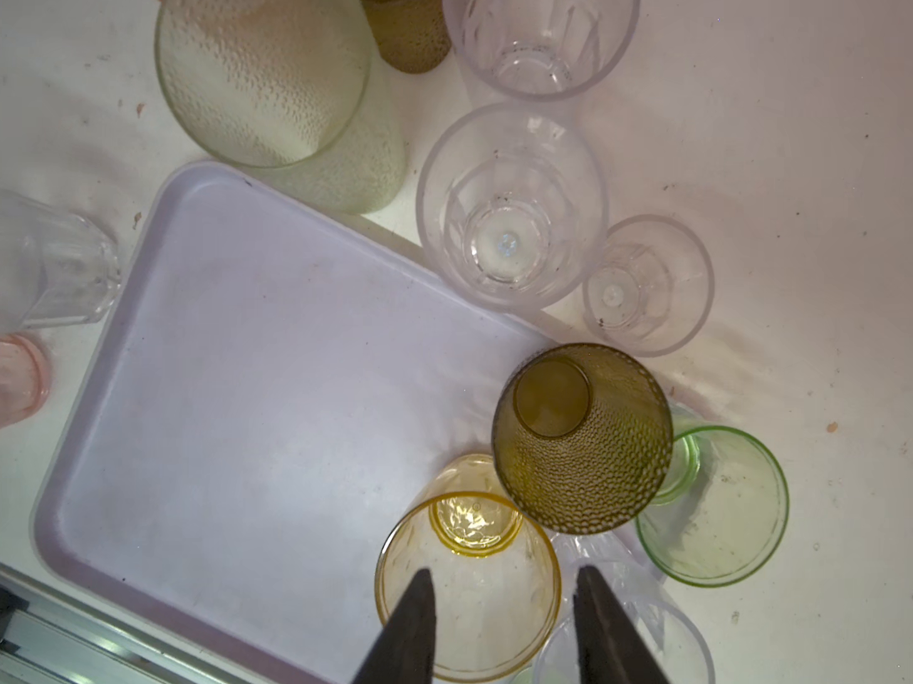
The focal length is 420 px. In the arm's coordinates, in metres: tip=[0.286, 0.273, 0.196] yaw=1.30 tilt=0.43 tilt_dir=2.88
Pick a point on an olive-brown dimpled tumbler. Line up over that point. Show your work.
Olive-brown dimpled tumbler: at (583, 432)
Spot straight below the gripper: (494, 470)
Error right in the picture ≈ 0.037 m
Error up in the picture ≈ 0.015 m
Picture right, in the arm's axes = (cos(yaw), sin(yaw)) = (cos(1.30), sin(1.30)) = (0.267, 0.964)
Picture up, in the arm's axes = (-sin(yaw), cos(yaw)) = (-0.964, 0.267)
Move = error right × picture right + error up × picture up = 0.037 × (0.267, 0.964) + 0.015 × (-0.964, 0.267) = (-0.005, 0.040) m
Goal = tip + move = (0.286, 0.273) + (-0.005, 0.040) = (0.281, 0.313) m
Distance to move = √((-0.005)² + 0.040²) = 0.040 m
Already lined up (within 0.02 m)? 0.040 ≥ 0.02, so no
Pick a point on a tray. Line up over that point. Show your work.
Tray: at (295, 377)
Spot straight below the gripper: (494, 470)
Error right in the picture ≈ -0.128 m
Error up in the picture ≈ 0.029 m
Picture right, in the arm's axes = (cos(yaw), sin(yaw)) = (cos(1.30), sin(1.30)) = (0.267, 0.964)
Picture up, in the arm's axes = (-sin(yaw), cos(yaw)) = (-0.964, 0.267)
Move = error right × picture right + error up × picture up = -0.128 × (0.267, 0.964) + 0.029 × (-0.964, 0.267) = (-0.062, -0.116) m
Goal = tip + move = (0.286, 0.273) + (-0.062, -0.116) = (0.224, 0.157) m
Distance to move = √((-0.062)² + (-0.116)²) = 0.132 m
Already lined up (within 0.02 m)? 0.132 ≥ 0.02, so no
